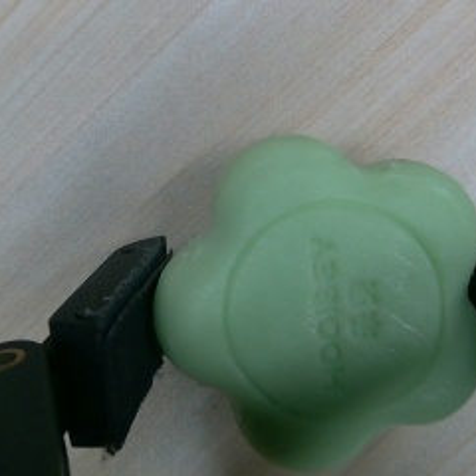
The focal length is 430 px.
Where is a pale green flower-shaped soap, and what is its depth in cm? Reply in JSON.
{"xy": [318, 320], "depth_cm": 7.0}
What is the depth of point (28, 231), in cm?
10.8
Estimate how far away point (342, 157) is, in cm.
7.3
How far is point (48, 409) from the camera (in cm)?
5.5
